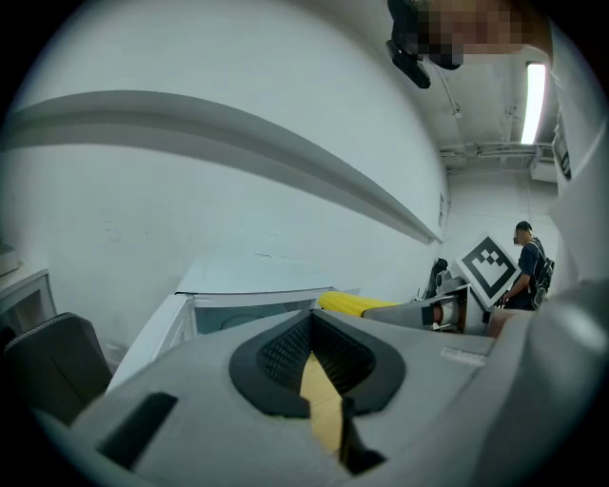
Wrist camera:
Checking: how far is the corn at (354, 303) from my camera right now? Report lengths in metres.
0.177 metres
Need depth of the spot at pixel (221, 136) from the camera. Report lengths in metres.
0.459 metres
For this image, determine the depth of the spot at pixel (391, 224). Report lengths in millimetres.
1176 millimetres
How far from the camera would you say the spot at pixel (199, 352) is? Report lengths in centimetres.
4.8 centimetres
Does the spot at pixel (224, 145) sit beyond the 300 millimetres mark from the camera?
yep
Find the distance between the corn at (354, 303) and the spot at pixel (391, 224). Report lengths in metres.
1.243 metres
